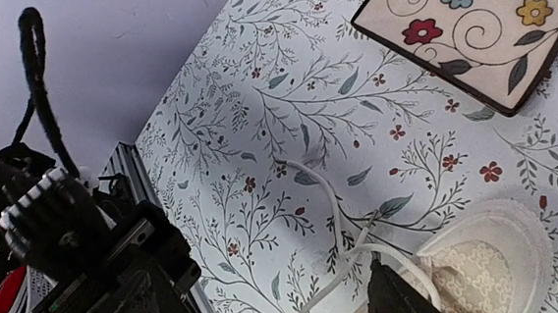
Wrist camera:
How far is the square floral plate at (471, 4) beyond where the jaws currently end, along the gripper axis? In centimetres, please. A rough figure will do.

22cm

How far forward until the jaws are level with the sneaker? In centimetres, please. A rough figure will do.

3cm

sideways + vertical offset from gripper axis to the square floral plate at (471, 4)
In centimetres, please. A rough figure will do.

20cm to the right, then 7cm up

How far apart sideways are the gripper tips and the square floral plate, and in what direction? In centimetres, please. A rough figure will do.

20cm to the right

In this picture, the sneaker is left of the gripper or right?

Right

